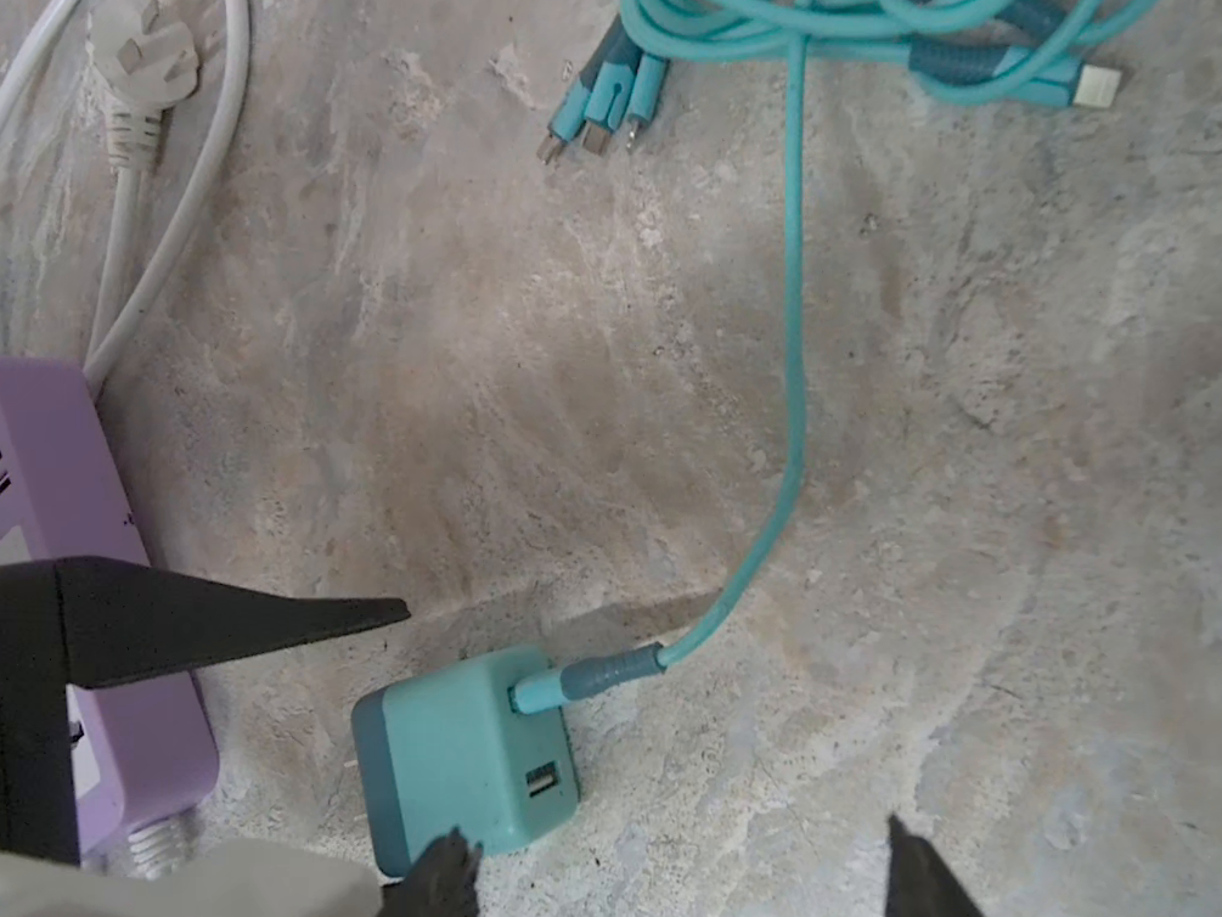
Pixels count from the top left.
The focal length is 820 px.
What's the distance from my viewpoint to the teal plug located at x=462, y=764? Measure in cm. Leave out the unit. 18.8
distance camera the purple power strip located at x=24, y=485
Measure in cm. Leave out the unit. 26.5
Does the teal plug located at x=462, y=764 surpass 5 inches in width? no
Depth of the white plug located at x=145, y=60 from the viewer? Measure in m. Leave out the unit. 0.289
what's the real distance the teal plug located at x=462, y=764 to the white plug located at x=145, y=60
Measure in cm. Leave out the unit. 25.8
